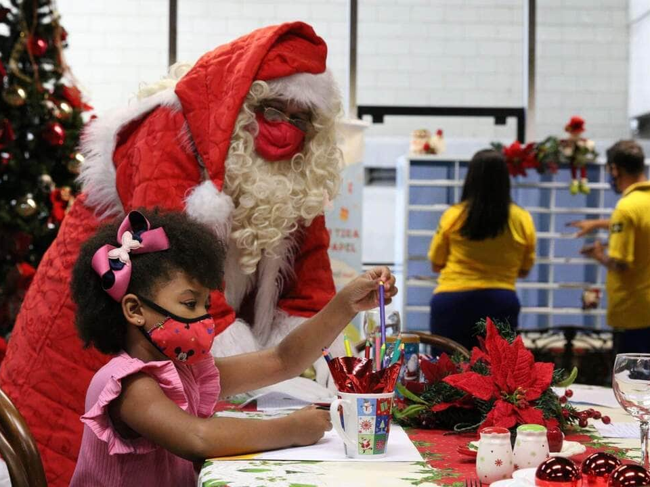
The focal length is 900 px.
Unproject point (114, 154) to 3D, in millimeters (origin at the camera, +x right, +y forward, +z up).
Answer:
(-522, 2241, 221)

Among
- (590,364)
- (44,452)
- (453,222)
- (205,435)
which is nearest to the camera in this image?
(205,435)

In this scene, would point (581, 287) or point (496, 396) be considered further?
point (581, 287)

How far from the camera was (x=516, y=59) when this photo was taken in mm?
6595

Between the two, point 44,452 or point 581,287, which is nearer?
point 44,452

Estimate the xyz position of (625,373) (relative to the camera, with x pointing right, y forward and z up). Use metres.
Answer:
(0.43, 1.28, -0.18)

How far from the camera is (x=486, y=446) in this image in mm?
1188

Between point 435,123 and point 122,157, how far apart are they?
473 cm

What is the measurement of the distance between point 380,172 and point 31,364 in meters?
4.91

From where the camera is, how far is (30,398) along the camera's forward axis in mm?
2097

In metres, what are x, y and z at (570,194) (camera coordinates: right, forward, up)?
(1.68, 6.20, 0.34)

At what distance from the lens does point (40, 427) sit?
2076mm

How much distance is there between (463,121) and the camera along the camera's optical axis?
263 inches

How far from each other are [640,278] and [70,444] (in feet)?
10.1

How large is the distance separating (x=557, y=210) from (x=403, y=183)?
1.06 metres

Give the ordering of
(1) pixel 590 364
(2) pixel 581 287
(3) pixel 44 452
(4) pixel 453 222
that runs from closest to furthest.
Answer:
1. (3) pixel 44 452
2. (4) pixel 453 222
3. (1) pixel 590 364
4. (2) pixel 581 287

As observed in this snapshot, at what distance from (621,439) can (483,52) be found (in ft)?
17.8

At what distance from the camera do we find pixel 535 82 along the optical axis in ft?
21.5

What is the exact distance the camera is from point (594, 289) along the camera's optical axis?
20.0 feet

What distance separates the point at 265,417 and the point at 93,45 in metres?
5.02

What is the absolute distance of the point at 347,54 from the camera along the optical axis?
250 inches

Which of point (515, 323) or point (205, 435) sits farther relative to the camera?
point (515, 323)

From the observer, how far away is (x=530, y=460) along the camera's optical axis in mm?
1204
